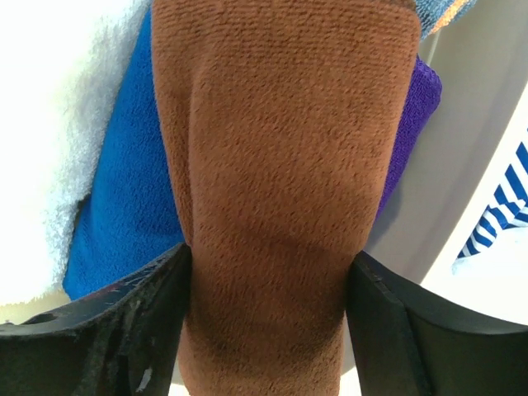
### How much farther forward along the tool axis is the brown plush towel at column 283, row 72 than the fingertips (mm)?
About 9 millimetres.

